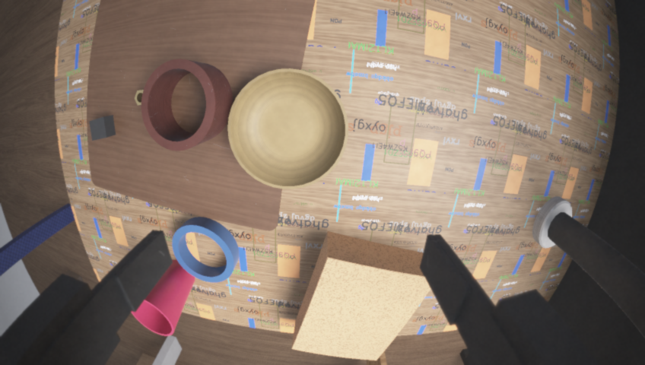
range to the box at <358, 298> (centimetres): 28.3
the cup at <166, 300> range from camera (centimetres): 26.4
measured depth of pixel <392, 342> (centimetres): 160.8
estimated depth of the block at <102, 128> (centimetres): 25.2
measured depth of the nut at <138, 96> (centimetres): 25.2
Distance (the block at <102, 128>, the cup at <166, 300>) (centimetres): 25.4
